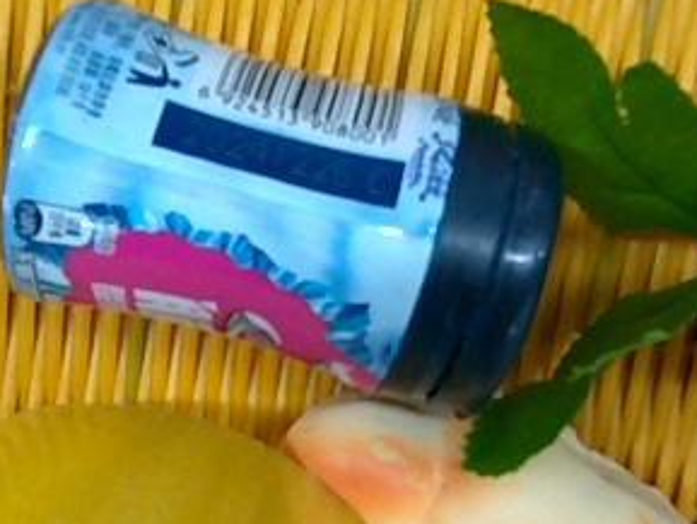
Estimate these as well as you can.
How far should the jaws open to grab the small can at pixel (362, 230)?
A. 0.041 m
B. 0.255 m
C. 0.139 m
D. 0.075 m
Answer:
A
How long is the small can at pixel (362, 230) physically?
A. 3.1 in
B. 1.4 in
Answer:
A
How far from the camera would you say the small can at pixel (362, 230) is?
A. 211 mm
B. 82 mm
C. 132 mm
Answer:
C
